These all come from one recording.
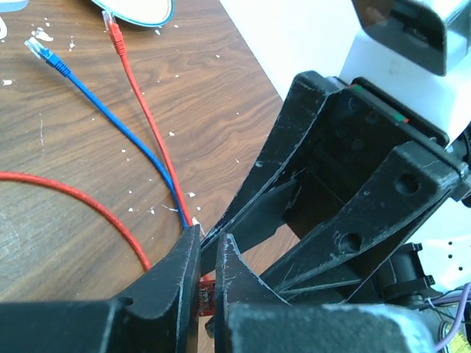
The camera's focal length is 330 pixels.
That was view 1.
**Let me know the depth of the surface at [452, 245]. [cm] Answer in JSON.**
{"result_cm": 43.9}

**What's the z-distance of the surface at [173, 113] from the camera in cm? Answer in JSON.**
{"result_cm": 44.1}

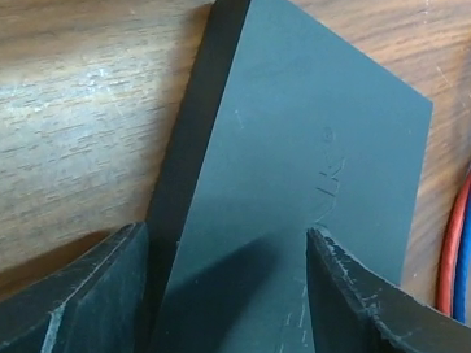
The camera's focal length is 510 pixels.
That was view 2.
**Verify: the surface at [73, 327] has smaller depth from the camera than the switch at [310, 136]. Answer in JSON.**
{"result": true}

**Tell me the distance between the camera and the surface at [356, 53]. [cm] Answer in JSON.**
{"result_cm": 18.1}

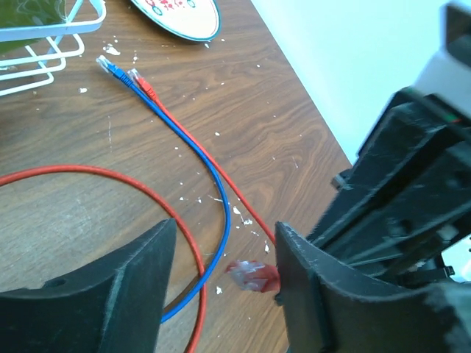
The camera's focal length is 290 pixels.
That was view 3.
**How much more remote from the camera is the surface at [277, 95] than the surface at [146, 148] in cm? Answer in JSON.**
{"result_cm": 26.0}

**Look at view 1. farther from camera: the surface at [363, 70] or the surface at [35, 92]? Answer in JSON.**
{"result": "surface at [35, 92]"}

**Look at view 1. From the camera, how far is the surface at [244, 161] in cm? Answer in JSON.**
{"result_cm": 51.8}

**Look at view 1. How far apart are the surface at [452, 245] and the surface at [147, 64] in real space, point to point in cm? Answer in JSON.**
{"result_cm": 47.5}

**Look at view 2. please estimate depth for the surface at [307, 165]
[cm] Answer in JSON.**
{"result_cm": 16.7}

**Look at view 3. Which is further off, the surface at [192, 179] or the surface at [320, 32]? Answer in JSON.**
{"result": "surface at [320, 32]"}

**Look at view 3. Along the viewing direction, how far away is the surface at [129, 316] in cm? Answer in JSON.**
{"result_cm": 8.6}

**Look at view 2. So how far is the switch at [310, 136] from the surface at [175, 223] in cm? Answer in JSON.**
{"result_cm": 5.5}

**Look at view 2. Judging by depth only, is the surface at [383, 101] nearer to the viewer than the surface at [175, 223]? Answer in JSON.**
{"result": false}

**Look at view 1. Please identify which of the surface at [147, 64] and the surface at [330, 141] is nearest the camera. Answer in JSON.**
{"result": "surface at [330, 141]"}

